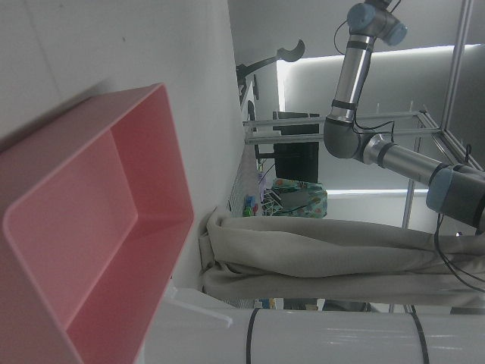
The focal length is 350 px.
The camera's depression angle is 10°.
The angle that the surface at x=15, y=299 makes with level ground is 88°.
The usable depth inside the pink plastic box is 9.9 cm.
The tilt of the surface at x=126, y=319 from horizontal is 89°.
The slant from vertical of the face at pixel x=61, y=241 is 89°.
